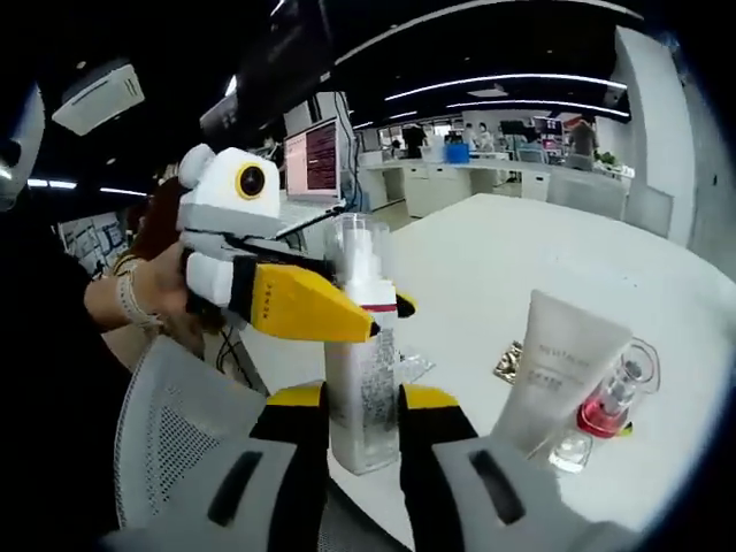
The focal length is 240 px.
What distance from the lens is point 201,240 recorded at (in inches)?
4.88

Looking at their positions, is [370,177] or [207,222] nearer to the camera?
[207,222]

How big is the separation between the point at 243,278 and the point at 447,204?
2850 mm

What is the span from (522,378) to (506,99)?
635.5 centimetres

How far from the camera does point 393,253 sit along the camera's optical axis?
1.981 feet

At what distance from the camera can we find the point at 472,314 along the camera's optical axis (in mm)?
357

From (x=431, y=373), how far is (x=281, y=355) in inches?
8.94

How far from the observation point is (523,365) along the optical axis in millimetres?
107

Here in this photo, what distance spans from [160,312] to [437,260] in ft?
1.693

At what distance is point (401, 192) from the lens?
3.898 meters

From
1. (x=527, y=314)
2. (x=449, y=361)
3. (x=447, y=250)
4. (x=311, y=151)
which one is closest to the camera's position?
(x=449, y=361)

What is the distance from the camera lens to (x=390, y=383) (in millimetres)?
100

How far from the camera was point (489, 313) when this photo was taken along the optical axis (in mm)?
350

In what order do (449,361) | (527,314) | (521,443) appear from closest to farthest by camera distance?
(521,443) < (449,361) < (527,314)

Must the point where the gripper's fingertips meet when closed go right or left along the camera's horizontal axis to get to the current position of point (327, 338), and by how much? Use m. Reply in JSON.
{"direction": "left", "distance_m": 0.025}

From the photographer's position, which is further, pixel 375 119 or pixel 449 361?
pixel 375 119

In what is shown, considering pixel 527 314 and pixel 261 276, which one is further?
pixel 527 314

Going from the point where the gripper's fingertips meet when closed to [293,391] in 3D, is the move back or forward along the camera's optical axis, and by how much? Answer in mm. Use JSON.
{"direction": "back", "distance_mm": 35}

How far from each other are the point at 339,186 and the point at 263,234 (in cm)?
46.1

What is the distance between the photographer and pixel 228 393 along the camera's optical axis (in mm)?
223

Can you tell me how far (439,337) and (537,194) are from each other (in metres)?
2.169

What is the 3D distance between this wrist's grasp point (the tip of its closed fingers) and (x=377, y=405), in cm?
3.1

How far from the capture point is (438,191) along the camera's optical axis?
8.738ft

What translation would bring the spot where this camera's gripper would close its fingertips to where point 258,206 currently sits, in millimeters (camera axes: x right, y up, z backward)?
(-90, 106, -33)

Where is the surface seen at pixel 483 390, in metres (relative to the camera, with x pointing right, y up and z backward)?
(0.138, -0.135, -0.237)

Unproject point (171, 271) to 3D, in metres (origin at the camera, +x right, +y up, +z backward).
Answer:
(-0.144, 0.002, -0.137)

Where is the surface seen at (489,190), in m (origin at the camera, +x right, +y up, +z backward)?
(1.762, 1.212, -2.998)
